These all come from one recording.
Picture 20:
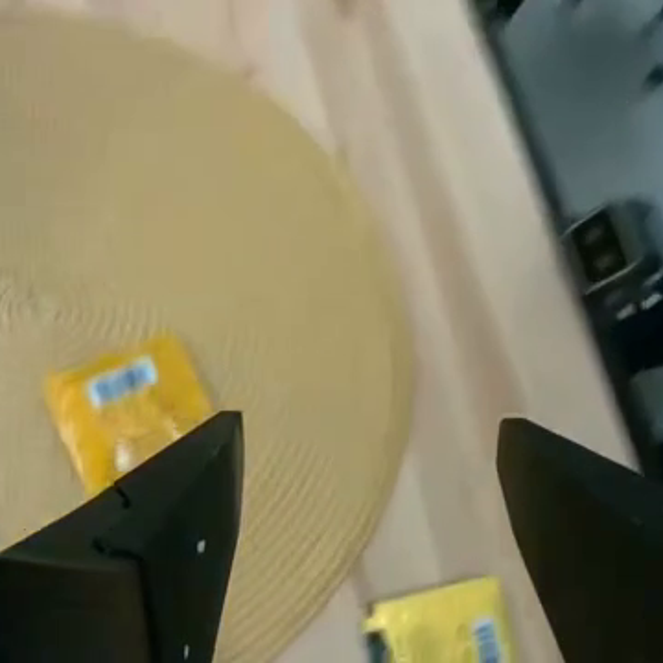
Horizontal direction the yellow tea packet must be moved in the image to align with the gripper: right.
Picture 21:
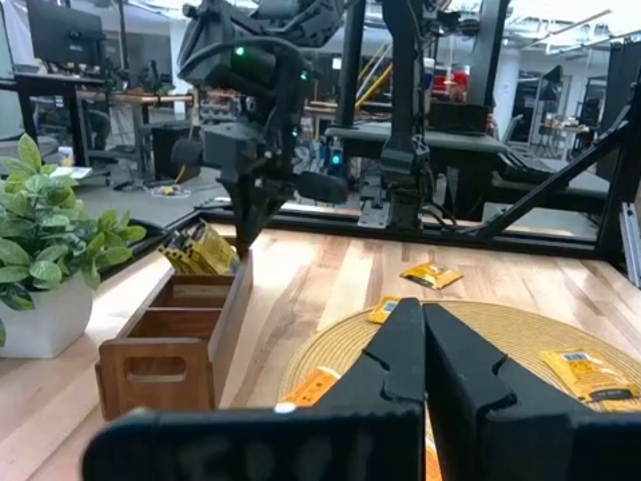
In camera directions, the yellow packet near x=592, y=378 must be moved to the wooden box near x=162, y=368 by 31.8 cm to the left, 0.8 cm up and 0.1 cm forward.
